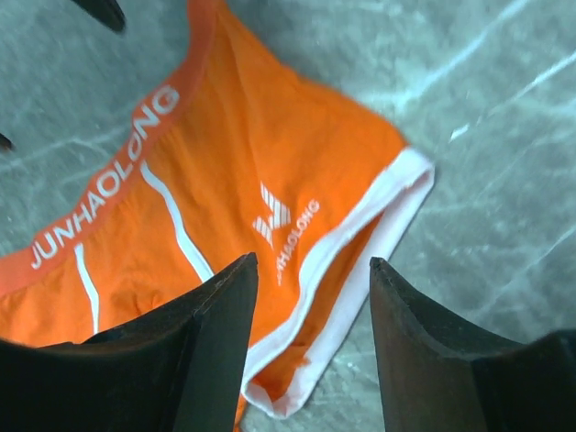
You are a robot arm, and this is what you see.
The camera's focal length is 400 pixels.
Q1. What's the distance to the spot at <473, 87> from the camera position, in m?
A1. Relative to the camera, the spot at <473, 87> sits at a depth of 0.207m.

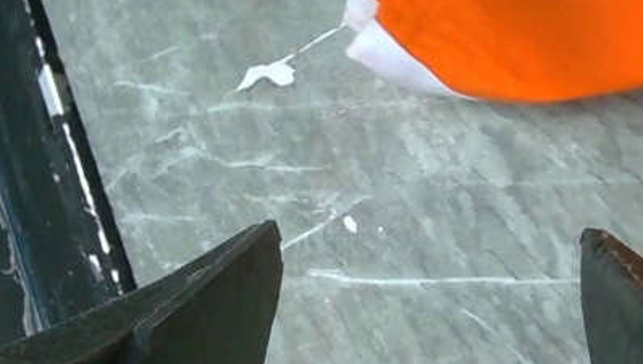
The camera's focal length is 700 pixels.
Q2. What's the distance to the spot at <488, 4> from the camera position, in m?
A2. Relative to the camera, the spot at <488, 4> sits at a depth of 0.258m.

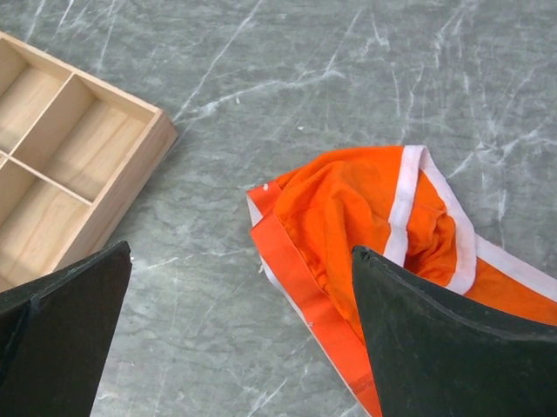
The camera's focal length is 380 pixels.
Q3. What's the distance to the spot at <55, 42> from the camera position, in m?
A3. Relative to the camera, the spot at <55, 42> sits at a depth of 0.449m.

